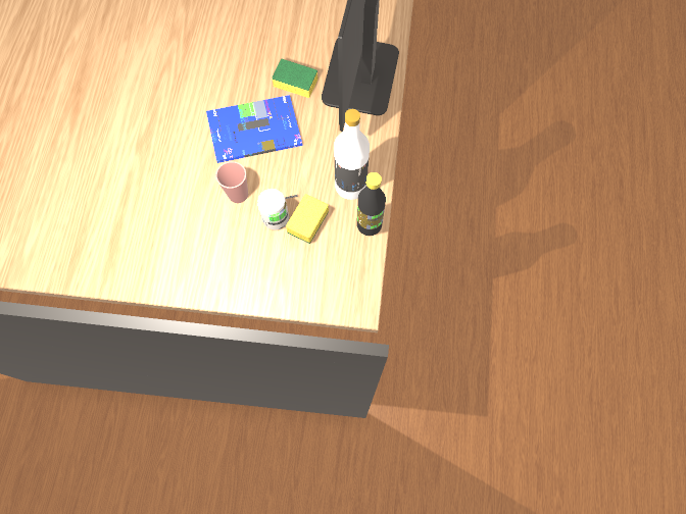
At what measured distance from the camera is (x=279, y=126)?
150.5 cm

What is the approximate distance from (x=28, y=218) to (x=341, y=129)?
74.1 cm

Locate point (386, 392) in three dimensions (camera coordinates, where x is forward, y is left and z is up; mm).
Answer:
(2004, -144, -448)

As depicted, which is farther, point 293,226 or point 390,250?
point 390,250

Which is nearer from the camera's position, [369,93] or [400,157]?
[369,93]

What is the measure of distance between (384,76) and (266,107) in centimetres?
31.1

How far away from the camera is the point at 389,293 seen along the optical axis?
6.958ft

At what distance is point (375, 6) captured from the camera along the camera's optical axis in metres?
1.30

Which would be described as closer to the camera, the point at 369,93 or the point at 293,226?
the point at 293,226

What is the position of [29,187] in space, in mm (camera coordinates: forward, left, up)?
(1461, 724, 162)

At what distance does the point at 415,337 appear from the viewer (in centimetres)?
206.7

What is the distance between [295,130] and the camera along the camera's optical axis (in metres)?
1.50

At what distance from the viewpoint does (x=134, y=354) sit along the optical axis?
4.052 ft

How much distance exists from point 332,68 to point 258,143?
283mm

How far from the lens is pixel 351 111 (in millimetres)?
1183

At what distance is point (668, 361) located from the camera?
2.03m

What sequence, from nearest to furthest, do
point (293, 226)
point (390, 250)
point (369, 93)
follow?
point (293, 226) < point (369, 93) < point (390, 250)

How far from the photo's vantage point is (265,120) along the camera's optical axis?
1.51 meters

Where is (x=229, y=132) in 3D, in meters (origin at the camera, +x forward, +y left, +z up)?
(1.500, 0.275, 0.304)

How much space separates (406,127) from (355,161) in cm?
113.6

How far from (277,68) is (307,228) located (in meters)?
0.44

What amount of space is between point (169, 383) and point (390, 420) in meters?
0.72

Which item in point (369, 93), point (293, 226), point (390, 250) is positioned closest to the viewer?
point (293, 226)
